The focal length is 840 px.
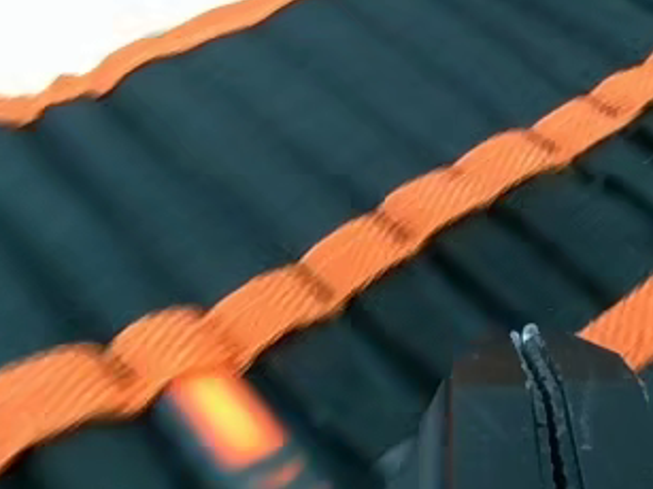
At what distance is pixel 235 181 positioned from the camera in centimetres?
14.5

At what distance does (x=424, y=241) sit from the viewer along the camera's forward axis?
0.435 feet

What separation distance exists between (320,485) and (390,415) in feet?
0.044

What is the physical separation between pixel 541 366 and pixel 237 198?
0.075 metres

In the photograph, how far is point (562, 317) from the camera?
0.119 metres

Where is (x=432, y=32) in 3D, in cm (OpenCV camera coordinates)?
(2.2, -4.3, 17.2)

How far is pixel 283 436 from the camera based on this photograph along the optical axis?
0.361 ft

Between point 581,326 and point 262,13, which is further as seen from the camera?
point 262,13

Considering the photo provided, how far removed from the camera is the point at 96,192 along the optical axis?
146mm

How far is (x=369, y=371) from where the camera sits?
0.384 feet

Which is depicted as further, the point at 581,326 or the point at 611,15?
the point at 611,15

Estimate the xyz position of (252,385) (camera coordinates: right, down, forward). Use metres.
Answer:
(-0.010, 0.019, 0.116)

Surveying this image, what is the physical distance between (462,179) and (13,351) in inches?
2.85

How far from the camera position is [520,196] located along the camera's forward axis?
0.449ft

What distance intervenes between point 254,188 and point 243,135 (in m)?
0.015

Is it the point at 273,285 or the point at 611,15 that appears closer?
the point at 273,285

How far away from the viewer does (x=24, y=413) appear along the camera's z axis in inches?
4.55

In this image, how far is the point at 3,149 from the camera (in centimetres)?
15.8

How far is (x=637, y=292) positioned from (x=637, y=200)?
0.068 feet

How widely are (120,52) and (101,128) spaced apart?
0.063ft

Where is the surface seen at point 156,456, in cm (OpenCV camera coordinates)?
(-2.2, 2.7, 11.1)
